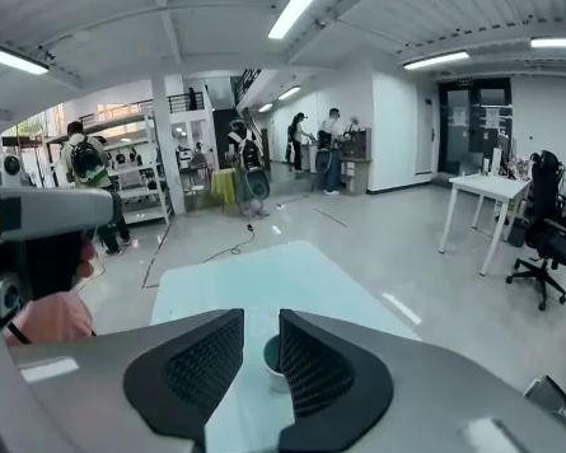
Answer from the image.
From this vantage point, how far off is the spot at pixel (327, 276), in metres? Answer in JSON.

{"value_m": 0.63}

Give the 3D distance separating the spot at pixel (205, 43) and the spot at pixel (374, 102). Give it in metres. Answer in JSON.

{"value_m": 3.07}

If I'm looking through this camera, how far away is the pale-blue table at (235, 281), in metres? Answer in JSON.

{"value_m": 0.62}

